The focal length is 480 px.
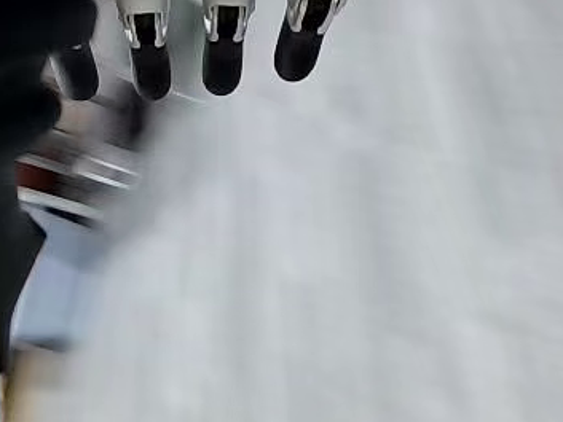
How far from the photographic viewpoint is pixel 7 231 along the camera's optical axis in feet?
0.20

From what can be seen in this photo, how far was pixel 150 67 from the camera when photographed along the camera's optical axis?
0.523 ft

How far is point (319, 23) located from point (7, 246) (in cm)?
10.9

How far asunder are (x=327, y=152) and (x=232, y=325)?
447mm

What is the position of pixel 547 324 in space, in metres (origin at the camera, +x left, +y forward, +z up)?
(-0.295, 0.628, -0.125)

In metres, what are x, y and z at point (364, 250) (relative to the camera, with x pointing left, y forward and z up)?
(-0.134, 0.862, -0.065)

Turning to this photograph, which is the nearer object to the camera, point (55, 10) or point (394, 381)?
point (55, 10)

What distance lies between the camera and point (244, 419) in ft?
3.34

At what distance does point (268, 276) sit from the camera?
1043mm

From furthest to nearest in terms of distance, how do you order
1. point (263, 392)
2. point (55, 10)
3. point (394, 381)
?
point (263, 392) > point (394, 381) > point (55, 10)

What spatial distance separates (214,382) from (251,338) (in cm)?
17.2

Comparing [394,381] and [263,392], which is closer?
[394,381]

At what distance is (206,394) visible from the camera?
45.03 inches

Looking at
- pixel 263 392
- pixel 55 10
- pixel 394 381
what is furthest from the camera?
pixel 263 392

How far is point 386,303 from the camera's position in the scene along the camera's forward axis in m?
0.81

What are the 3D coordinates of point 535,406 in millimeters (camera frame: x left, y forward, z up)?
(-277, 626, -217)

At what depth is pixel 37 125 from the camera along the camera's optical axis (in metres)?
0.06

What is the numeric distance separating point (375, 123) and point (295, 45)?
30.19 inches

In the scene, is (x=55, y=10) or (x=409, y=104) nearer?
(x=55, y=10)

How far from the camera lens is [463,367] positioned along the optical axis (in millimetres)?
700

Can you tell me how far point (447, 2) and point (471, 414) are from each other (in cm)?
61.2

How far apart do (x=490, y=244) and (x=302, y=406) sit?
43.6 cm

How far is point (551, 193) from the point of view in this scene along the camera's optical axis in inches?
25.39
